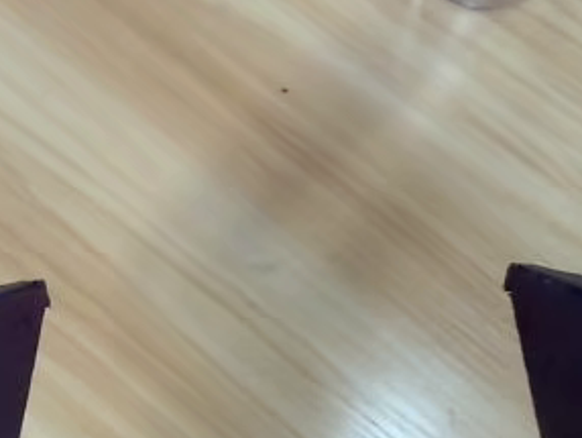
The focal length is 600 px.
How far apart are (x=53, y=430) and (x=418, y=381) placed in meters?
0.19

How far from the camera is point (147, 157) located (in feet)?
1.05

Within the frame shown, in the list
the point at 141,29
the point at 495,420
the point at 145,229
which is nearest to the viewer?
the point at 495,420

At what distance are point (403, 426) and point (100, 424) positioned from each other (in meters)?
0.15

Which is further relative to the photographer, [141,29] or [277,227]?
[141,29]

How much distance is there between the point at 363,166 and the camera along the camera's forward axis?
31.4 centimetres

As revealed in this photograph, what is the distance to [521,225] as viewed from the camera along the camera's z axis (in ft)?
1.00

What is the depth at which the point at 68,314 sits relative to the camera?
1.004 feet

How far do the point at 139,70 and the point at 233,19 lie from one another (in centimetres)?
5.6

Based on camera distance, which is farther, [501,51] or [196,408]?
[501,51]

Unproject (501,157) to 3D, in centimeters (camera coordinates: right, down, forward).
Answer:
(10.4, -2.9, 31.2)

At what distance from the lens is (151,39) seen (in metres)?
0.33

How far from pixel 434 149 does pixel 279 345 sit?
124 millimetres

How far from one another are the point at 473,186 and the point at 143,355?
18.6cm

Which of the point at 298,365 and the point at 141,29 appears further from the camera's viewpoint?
the point at 141,29

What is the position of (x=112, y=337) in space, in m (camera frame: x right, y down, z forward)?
(-0.092, 0.060, 0.303)

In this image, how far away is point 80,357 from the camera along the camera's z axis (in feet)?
0.99

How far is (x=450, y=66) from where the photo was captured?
322 mm

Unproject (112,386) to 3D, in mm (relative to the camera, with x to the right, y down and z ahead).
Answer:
(-91, 85, 297)

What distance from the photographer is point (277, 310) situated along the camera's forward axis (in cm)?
30.1

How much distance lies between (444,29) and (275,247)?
13.8 centimetres

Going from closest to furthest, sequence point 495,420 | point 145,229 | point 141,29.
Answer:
point 495,420 → point 145,229 → point 141,29

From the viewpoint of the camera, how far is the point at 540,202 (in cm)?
30.6
